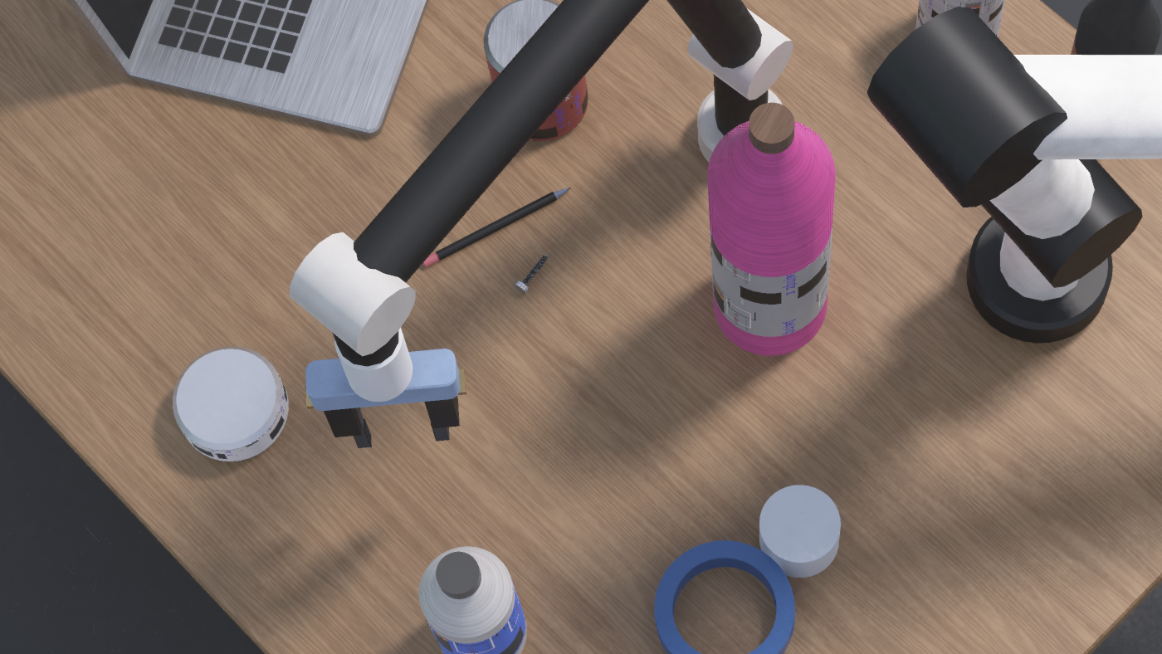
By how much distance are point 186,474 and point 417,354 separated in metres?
0.31

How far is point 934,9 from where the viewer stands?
73.00 inches

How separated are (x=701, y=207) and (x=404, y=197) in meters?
0.46

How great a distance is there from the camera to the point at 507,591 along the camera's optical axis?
1.68m

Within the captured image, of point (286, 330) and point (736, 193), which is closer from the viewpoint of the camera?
point (736, 193)

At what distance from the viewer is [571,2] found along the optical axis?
1.51 m

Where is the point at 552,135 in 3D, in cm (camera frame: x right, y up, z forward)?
(-2.3, 15.3, 192.0)

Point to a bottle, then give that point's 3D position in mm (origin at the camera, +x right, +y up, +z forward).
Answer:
(472,603), at (-75, -190, 1653)

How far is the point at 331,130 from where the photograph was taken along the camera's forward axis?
6.394ft

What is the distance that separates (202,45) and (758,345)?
0.53 metres

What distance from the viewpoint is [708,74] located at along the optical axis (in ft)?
6.38

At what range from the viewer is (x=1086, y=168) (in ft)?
5.57

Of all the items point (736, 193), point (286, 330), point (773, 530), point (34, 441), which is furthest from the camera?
point (34, 441)

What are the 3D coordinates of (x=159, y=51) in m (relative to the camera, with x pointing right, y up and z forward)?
(-0.346, 0.227, 1.974)

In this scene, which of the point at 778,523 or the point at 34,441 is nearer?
the point at 778,523

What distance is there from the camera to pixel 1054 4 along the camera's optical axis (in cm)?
262.6

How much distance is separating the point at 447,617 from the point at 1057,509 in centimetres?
47.0

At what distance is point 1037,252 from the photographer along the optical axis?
1.70 meters
